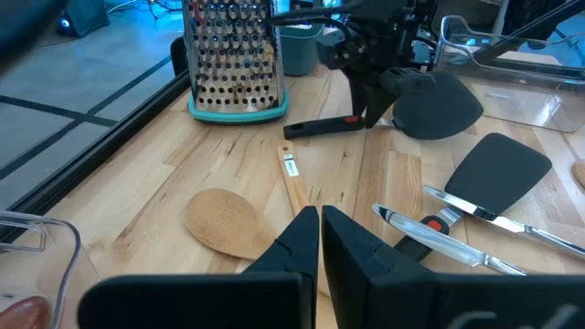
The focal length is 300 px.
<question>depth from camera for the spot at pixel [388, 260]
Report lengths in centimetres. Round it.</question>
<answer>The spot at pixel [388, 260] sits about 6 centimetres away.</answer>
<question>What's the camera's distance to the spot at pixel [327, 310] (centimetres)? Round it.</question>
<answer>Somewhere near 25 centimetres.</answer>
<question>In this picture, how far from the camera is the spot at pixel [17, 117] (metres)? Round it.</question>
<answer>Roughly 1.93 metres from the viewpoint.</answer>
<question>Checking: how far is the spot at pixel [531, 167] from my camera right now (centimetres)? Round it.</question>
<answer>Its depth is about 34 centimetres.</answer>
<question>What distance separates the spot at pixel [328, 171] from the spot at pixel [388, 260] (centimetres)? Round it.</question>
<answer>About 32 centimetres.</answer>
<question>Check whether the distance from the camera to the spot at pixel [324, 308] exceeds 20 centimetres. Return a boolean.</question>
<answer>true</answer>
